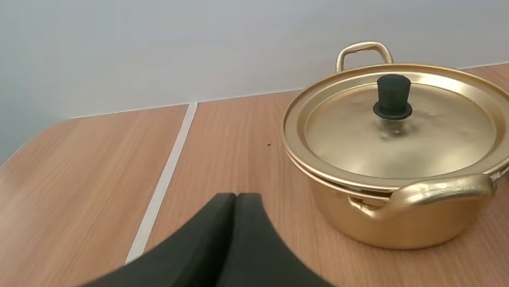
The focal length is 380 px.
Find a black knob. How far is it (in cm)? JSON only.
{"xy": [391, 105], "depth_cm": 26.4}
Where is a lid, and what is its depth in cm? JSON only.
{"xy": [383, 128], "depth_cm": 25.9}
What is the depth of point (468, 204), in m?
0.218
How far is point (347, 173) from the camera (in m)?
0.232
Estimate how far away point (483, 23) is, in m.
0.447
